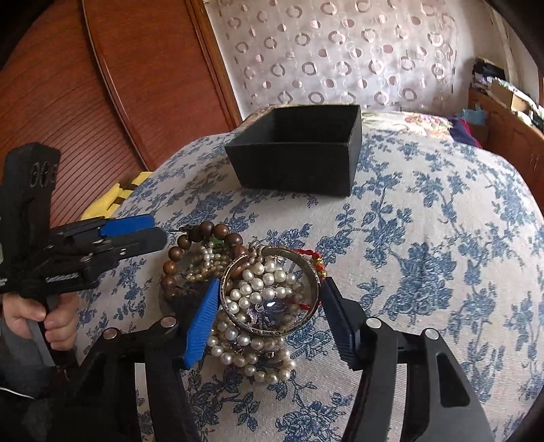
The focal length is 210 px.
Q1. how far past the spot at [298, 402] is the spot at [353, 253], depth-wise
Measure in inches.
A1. ~2.3 inches

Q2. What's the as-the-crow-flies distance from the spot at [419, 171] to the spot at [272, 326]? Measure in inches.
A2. ~8.8 inches

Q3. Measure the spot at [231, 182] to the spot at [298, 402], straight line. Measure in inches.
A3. ~9.7 inches

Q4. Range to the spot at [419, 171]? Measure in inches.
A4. ~7.4 inches

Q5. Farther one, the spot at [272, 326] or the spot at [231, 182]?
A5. the spot at [231, 182]

